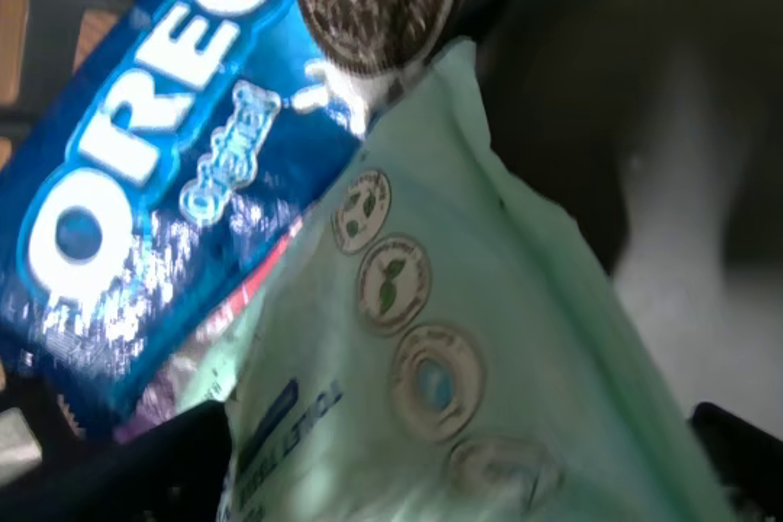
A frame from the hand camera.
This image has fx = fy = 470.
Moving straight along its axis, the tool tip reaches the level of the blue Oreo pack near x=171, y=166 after 3.0cm.
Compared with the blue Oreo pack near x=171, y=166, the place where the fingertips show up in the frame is lower.
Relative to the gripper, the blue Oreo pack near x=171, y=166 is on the left.
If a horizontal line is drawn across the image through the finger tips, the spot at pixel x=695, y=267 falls above it.
